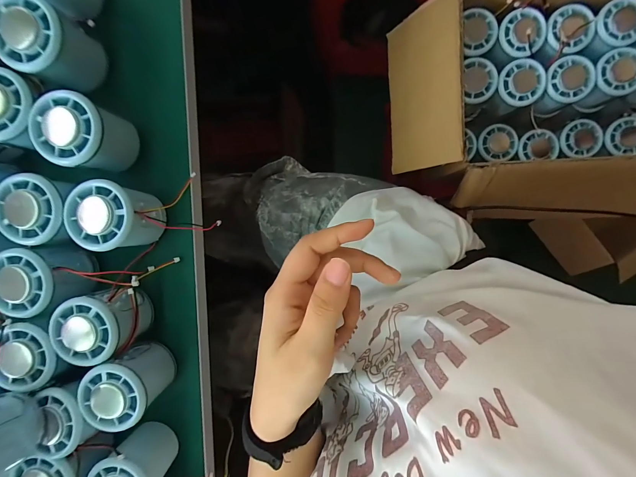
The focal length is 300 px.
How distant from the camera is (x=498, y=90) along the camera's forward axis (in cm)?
38.9

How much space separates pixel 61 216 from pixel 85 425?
171 millimetres

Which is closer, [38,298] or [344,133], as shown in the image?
[38,298]

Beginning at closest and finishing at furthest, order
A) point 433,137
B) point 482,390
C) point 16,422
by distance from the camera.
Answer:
point 482,390 < point 16,422 < point 433,137

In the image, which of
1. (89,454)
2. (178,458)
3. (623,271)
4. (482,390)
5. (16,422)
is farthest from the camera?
(623,271)

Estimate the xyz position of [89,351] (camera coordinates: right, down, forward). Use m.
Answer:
(-0.184, 0.091, 0.241)

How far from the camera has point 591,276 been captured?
842 millimetres

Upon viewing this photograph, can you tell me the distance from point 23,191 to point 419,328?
12.97 inches

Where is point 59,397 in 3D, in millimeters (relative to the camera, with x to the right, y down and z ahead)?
(-211, 130, 244)

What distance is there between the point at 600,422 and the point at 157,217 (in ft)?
1.03

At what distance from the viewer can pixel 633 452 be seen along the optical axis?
0.374 ft

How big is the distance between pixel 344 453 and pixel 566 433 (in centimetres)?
15.2

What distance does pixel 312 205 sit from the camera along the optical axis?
0.41 meters

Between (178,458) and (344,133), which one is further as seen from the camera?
(344,133)

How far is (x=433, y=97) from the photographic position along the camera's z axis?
369 millimetres

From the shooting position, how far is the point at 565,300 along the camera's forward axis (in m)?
0.20

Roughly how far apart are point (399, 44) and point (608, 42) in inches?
10.29

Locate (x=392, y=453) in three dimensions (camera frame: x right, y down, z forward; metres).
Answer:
(0.047, 0.135, 0.187)

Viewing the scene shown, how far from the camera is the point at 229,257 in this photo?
55.4 centimetres

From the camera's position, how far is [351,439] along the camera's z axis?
0.783 feet

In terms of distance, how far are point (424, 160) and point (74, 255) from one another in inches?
15.60

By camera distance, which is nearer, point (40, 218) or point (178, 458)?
point (40, 218)

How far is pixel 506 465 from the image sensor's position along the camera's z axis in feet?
0.44
